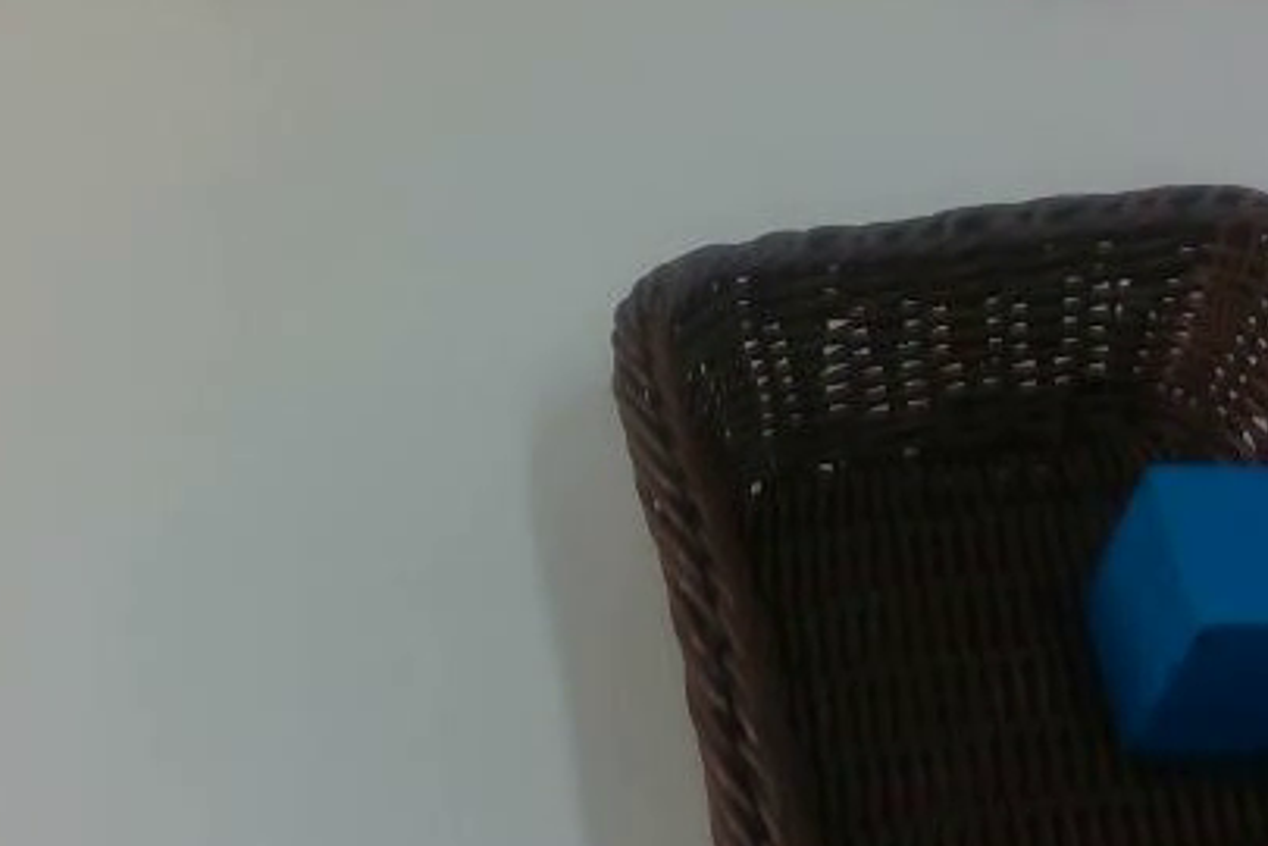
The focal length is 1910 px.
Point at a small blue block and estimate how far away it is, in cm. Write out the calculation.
Location: (1250, 628)
Opposite edges: (1250, 468), (1250, 753)
Apparent size = 753 - 468 = 285 px
Actual size ≈ 6.7 cm
Depth = focal length · actual size / apparent size = 1910 · 6.7 / 285 = 44.9 cm
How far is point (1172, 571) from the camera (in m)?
0.437
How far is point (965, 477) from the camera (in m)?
0.535
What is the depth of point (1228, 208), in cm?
50.9
